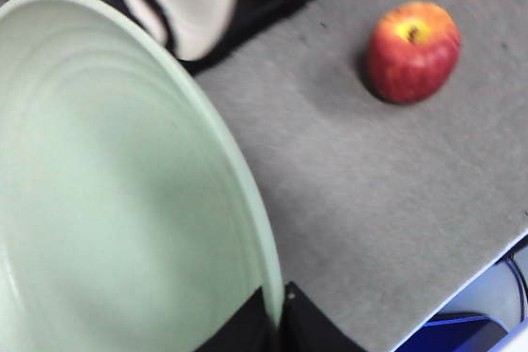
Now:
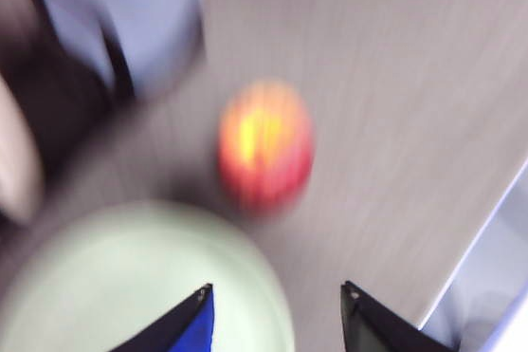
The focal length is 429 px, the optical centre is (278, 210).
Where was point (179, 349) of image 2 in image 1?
on the gripper
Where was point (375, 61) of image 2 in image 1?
[514, 12]
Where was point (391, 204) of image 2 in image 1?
[509, 134]
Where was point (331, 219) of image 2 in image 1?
[451, 137]
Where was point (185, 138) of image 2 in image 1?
[331, 52]
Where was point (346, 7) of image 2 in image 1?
out of view
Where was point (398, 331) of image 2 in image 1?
on the gripper
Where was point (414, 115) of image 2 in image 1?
out of view
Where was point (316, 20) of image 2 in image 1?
out of view
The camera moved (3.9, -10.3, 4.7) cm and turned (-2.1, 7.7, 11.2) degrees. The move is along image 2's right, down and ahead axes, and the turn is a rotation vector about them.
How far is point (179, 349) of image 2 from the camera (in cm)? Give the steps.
In image 1: it moves with the camera, so can't triangulate
Estimated depth ≈ 9.8 cm
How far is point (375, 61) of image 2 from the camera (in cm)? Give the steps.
In image 1: (514, 12)
Lens distortion: small
Corrected for the turn = (514, 12) rotated by (2.1, -7.7, -11.2) degrees = (406, -31)
Parallax in y = -31 − 61 = -92 px
Pixels from centre = -31 − 210 = -241 px
Depth = (focal length × move down − pixels from centre × move ahead) / parallax = (429 × (-10.3) − (-241) × 4.7) / (-92) = (-4418.7 − (-1132.7)) / (-92) = -3286 / (-92) = 35.7 cm
